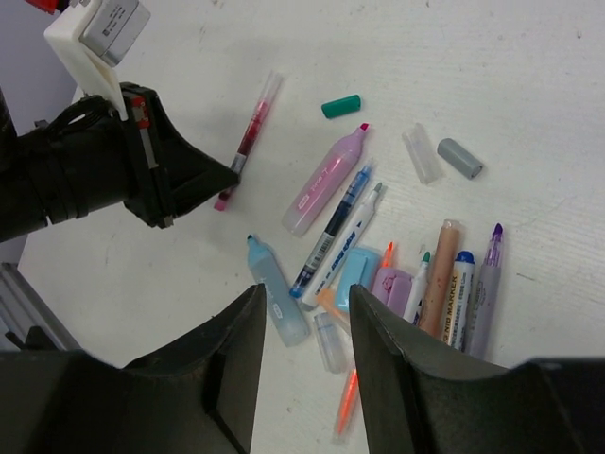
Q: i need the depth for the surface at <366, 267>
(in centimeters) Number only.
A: 25.6
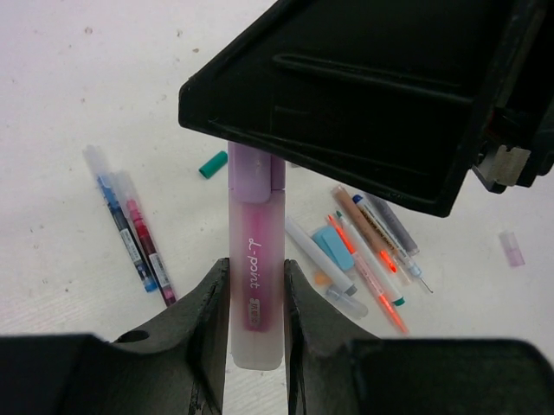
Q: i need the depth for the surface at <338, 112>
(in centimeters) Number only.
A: 9.8
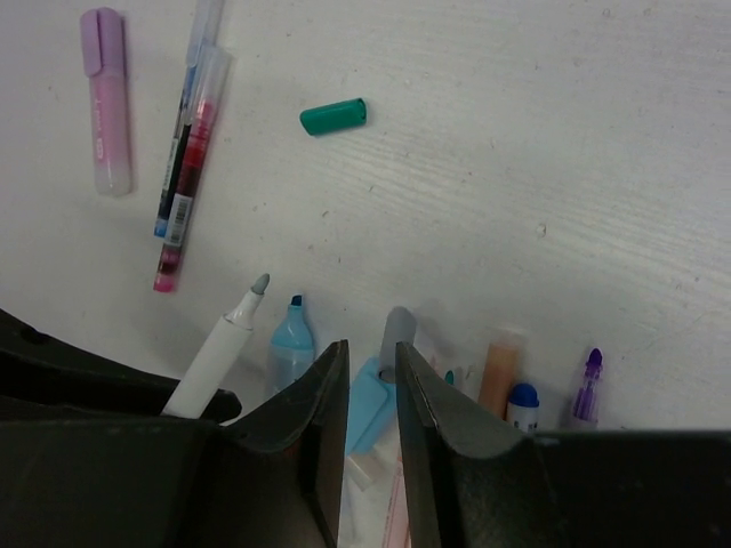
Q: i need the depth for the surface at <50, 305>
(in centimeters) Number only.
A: 32.0
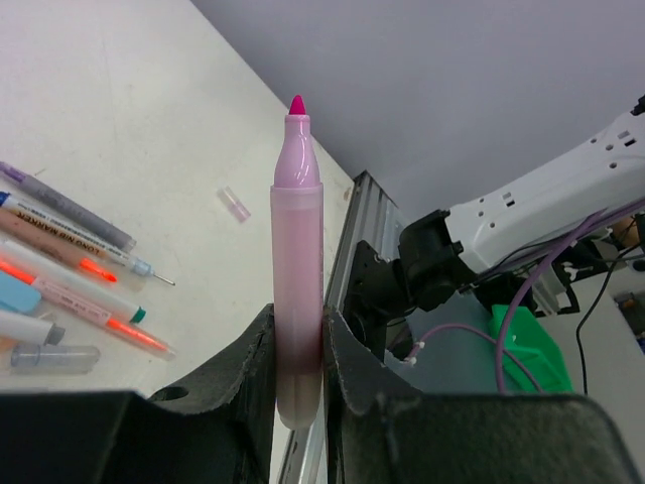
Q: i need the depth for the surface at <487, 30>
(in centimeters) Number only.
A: 56.3
